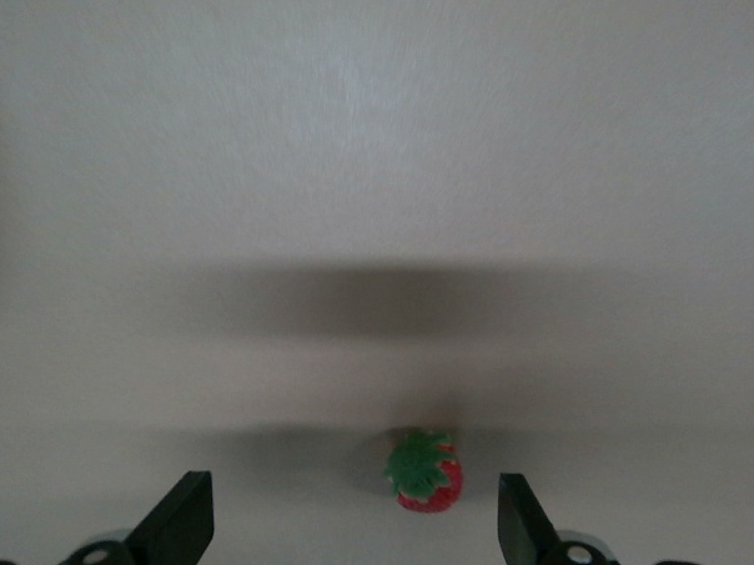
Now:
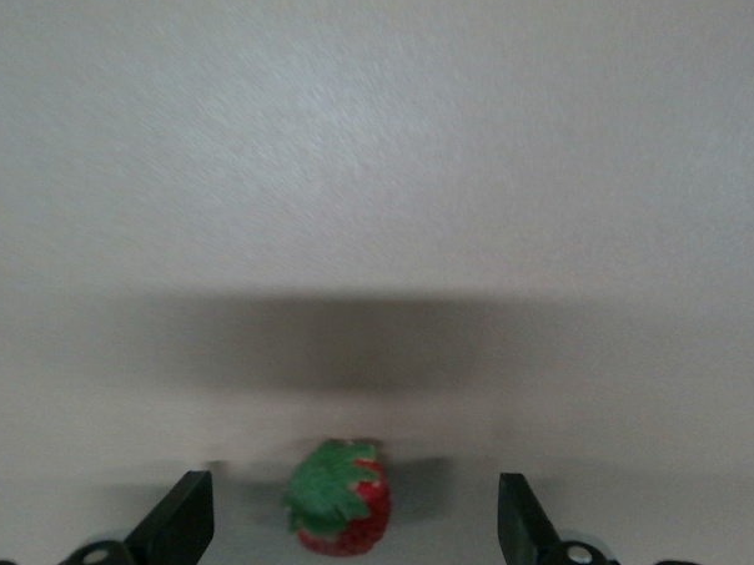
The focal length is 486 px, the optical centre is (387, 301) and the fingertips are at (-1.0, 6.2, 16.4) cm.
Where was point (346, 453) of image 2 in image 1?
[430, 439]
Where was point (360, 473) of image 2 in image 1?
[441, 455]
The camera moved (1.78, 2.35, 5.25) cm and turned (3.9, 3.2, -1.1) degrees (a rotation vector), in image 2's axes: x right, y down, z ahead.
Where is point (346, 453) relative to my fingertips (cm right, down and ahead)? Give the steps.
Same point in image 1: (430, 439)
Lens distortion: small
With the camera's turn undone = (430, 439) rotated by (-3.9, -3.2, 1.1) degrees = (400, 476)
Shift in x = 400 − 346 = 54 px
Pixels from centre = 400 − 387 = 13 px
Depth = (focal length × move right − pixels from centre × move ahead) / shift = (486 × 1.78 − 13 × 5.25) / 54 = (865.08 − 68.25) / 54 = 796.83 / 54 = 14.8 cm
Right of the camera = (x − centre x) × depth / focal length = (346 − 387) × 14.8 / 486 = -1.2 cm
Down from the camera = (y − centre y) × depth / focal length = (453 − 301) × 14.8 / 486 = 4.6 cm
Offset = (right, down, depth) − fingertips = (-1.2, 4.6, 14.8) − (-1.0, 6.2, 16.4) = (-0.2, -1.6, -1.6) cm
If I closed now, would that point be between the fingertips? maybe
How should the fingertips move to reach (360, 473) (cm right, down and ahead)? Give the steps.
Same point in image 1: (441, 455)
Lens distortion: small
With the camera's turn undone = (441, 455) rotated by (-3.9, -3.2, 1.1) degrees = (411, 492)
Shift in x = 411 − 360 = 51 px
Pixels from centre = 411 − 387 = 24 px
Depth = (focal length × move right − pixels from centre × move ahead) / shift = (486 × 1.78 − 24 × 5.25) / 51 = (865.08 − 126) / 51 = 739.08 / 51 = 14.5 cm
Right of the camera = (x − centre x) × depth / focal length = (360 − 387) × 14.5 / 486 = -0.8 cm
Down from the camera = (y − centre y) × depth / focal length = (473 − 301) × 14.5 / 486 = 5.1 cm
Offset = (right, down, depth) − fingertips = (-0.8, 5.1, 14.5) − (-1.0, 6.2, 16.4) = (0.2, -1.1, -1.9) cm
If I closed now, would that point be between the fingertips? maybe
